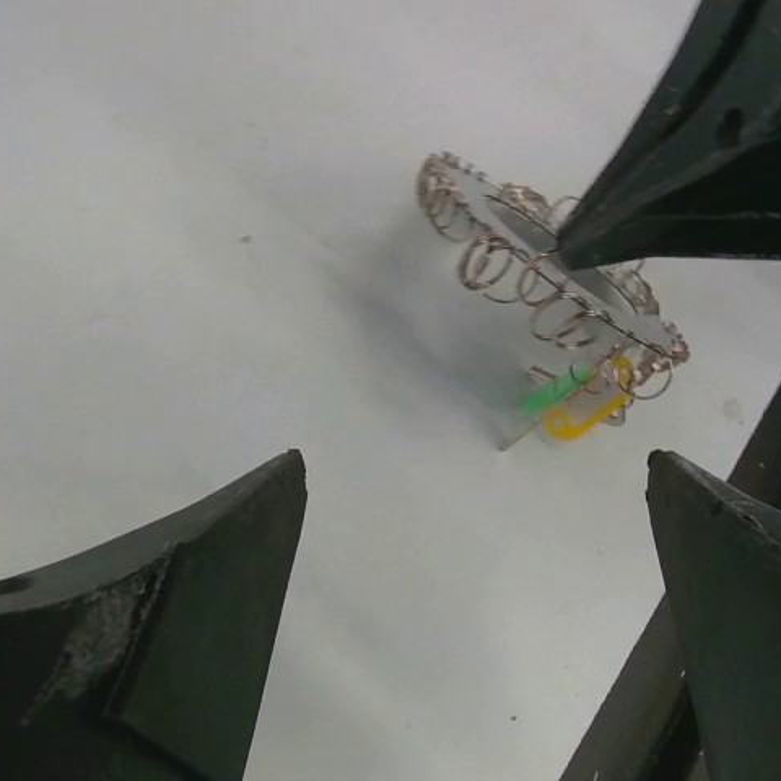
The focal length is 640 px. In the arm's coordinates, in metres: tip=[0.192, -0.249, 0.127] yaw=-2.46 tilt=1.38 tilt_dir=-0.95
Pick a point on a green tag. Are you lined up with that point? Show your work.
Green tag: pixel (562, 386)
Spot straight below the gripper: (393, 574)
Error right in the picture ≈ 0.062 m
Error up in the picture ≈ 0.076 m
Picture right, in the arm's axes = (cos(yaw), sin(yaw)) = (cos(-2.46), sin(-2.46)) = (-0.777, -0.630)
Picture up, in the arm's axes = (-sin(yaw), cos(yaw)) = (0.630, -0.777)
Move = error right × picture right + error up × picture up = 0.062 × (-0.777, -0.630) + 0.076 × (0.630, -0.777) = (0.000, -0.098) m
New position = tip + move = (0.192, -0.249) + (0.000, -0.098) = (0.192, -0.347) m
Distance to move = √(0.000² + (-0.098)²) = 0.098 m
Lined up (within 0.02 m)? 0.098 ≥ 0.02, so no
